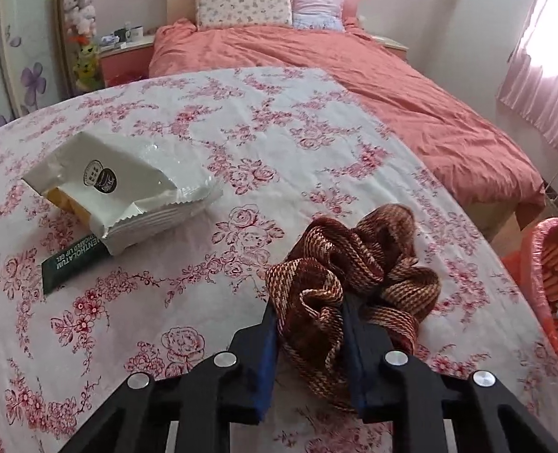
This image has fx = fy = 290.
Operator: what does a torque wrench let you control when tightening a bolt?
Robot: the tightening torque applied
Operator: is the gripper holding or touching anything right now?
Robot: Its fingers are at the crumpled brown striped cloth.
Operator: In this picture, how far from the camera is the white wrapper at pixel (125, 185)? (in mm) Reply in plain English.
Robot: I'd estimate 141 millimetres.
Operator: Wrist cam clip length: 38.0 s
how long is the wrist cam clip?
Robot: The wrist cam clip is 38.0 s long.
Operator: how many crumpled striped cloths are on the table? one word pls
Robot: One
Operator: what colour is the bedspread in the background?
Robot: coral pink
